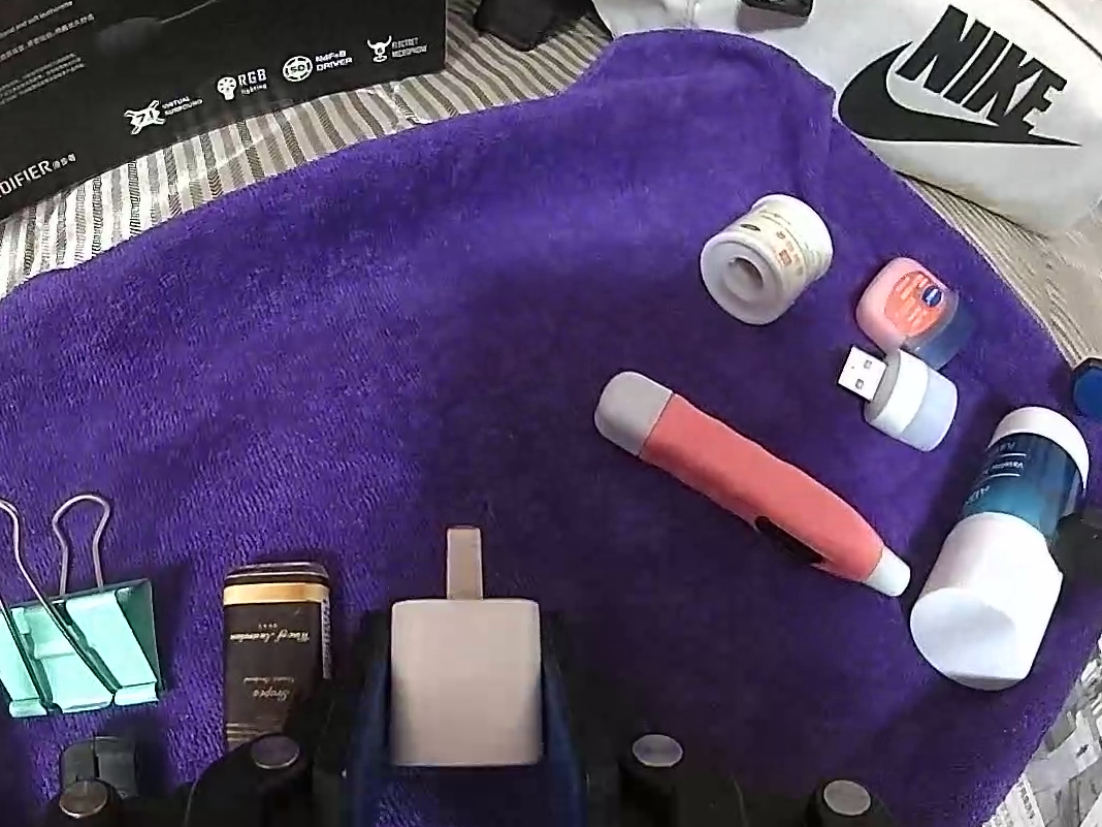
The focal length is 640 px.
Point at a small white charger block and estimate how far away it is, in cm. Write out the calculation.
Pixel: (462, 655)
Endpoints: (391, 647), (540, 647)
Span in the image = 540 − 391 = 149 px
Physical span ≈ 2.5 cm
Depth = focal length × physical span ÷ span in the image = 640 × 2.5 ÷ 149 = 10.7 cm
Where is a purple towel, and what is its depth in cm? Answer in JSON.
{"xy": [370, 352], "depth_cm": 16.0}
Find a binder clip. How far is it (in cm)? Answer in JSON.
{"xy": [72, 649], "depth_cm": 11.0}
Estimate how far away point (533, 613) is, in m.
0.108
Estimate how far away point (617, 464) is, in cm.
14.8
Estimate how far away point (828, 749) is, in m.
0.116
